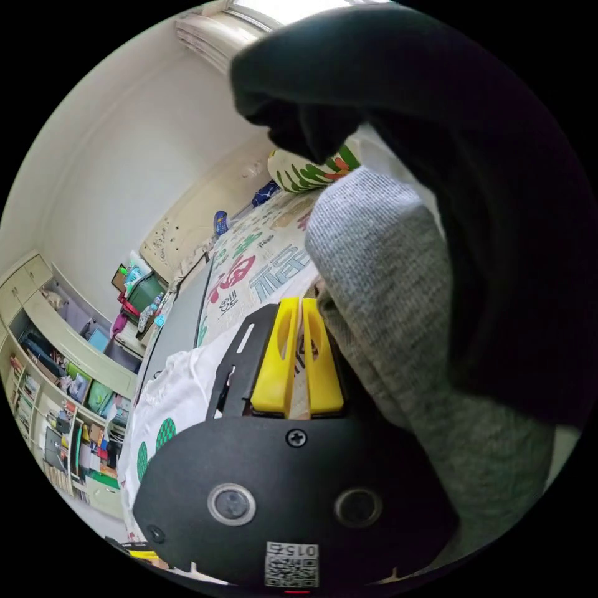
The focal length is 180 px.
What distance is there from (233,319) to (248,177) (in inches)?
83.89

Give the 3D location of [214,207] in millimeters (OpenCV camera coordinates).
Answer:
(-995, -1140, 1760)

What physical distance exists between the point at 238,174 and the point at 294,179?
1603 mm

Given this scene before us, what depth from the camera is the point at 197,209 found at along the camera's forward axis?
171.0 cm

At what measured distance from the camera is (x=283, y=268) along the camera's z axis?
1.248ft

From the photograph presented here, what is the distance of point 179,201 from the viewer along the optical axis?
5.272 feet

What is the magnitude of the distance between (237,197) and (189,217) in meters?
0.617

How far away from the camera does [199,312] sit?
562 mm

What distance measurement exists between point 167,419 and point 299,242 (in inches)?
20.41

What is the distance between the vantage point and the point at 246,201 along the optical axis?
184.9 cm

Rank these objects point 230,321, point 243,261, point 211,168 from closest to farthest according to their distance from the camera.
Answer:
point 230,321, point 243,261, point 211,168

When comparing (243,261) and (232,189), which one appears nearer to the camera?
(243,261)

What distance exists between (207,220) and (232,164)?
748 mm

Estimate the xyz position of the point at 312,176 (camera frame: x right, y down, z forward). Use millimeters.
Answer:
(46, -449, 528)

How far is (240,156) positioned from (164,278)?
178.2 cm

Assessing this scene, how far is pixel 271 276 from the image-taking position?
1.290 feet

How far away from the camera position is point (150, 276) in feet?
5.771

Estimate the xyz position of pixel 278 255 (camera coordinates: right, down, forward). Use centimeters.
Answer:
(-5.5, -12.6, 44.6)

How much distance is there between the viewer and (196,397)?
0.268m

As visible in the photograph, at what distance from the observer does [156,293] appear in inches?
68.23

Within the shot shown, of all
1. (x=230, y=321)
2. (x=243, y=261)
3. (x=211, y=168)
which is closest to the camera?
(x=230, y=321)

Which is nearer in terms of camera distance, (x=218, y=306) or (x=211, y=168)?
(x=218, y=306)
